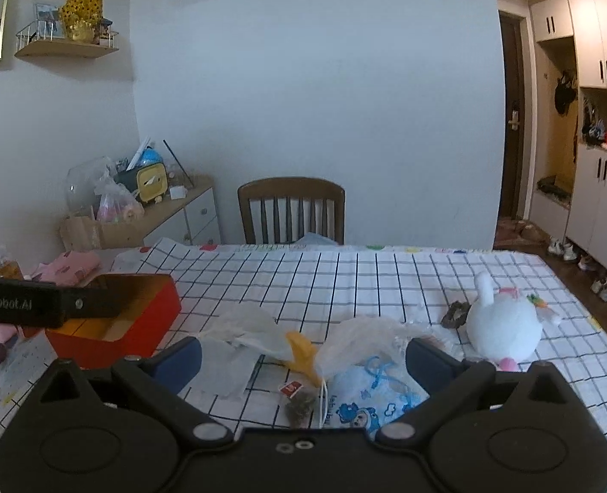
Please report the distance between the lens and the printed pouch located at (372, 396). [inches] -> 11.9
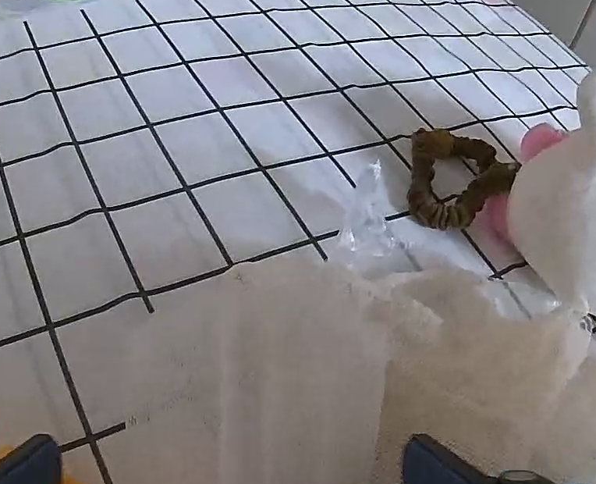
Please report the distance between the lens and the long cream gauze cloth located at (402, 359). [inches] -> 7.7
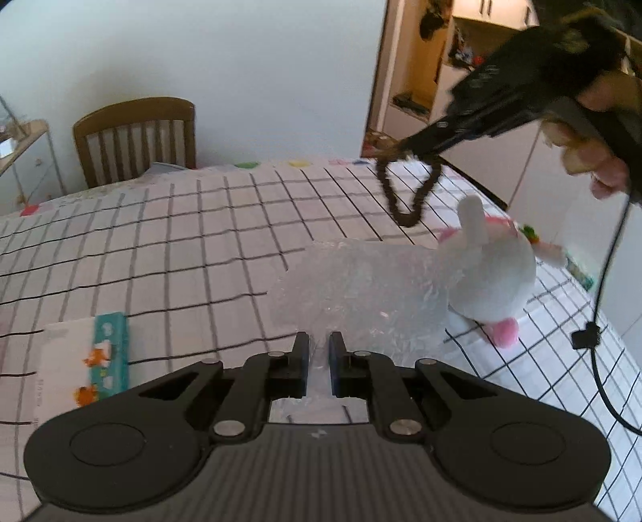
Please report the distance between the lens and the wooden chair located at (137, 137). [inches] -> 31.8
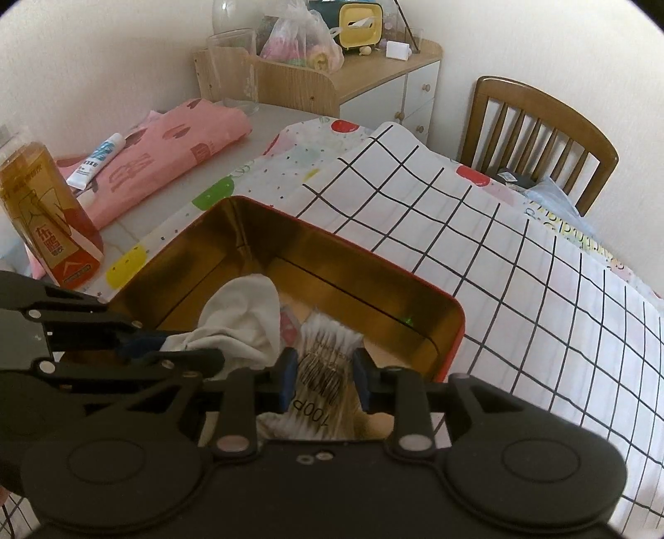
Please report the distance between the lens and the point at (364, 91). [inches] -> 18.1
